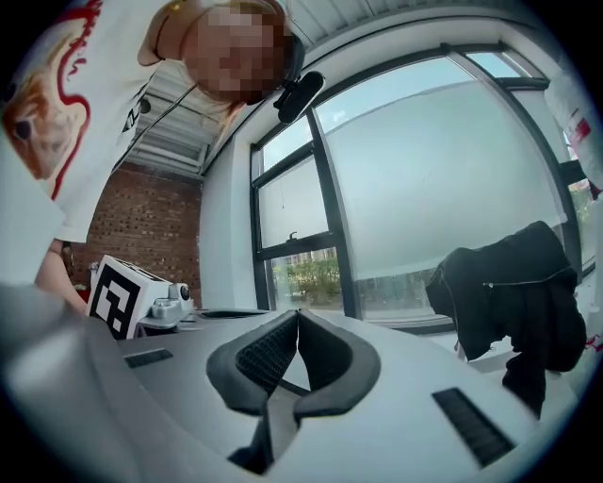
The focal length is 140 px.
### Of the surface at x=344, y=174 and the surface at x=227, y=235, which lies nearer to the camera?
the surface at x=344, y=174

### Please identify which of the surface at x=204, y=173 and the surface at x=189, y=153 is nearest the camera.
the surface at x=189, y=153

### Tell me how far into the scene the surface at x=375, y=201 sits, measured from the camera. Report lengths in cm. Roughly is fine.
87 cm

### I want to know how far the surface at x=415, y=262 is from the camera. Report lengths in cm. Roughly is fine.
70 cm

